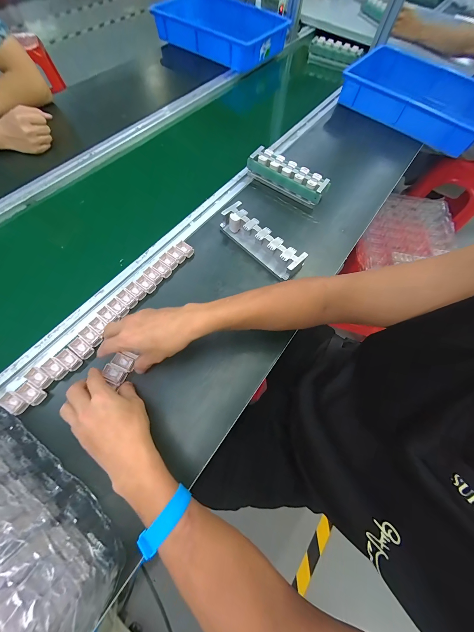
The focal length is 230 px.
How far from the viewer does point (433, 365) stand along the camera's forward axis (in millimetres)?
206

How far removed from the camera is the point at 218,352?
388 millimetres

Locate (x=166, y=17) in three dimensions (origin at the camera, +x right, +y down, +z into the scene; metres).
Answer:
(-0.249, -1.051, 0.814)

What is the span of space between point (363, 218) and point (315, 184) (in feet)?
0.47

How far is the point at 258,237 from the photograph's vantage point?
45.5 cm

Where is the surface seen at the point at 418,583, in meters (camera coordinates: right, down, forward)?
(0.136, 0.201, 0.174)

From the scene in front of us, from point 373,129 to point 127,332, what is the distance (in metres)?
0.94

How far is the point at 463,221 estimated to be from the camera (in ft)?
3.88

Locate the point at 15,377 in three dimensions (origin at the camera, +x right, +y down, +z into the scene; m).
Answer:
(-0.348, 0.096, 0.362)

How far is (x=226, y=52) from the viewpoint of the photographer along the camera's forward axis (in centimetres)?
79.6

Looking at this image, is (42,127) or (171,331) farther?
(42,127)

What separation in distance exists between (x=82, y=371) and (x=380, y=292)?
1.498 ft

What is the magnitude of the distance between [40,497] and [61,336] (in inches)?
8.77

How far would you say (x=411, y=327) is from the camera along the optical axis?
245 mm

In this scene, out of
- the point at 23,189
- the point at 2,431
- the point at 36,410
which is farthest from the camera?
the point at 23,189

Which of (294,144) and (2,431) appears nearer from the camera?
(2,431)

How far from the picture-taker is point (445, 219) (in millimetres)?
890

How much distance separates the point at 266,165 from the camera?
547mm

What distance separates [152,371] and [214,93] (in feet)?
3.08

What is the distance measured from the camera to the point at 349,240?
1.733 ft

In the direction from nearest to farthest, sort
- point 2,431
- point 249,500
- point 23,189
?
point 2,431 < point 249,500 < point 23,189

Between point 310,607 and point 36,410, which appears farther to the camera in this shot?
point 36,410

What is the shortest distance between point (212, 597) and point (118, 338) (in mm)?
286
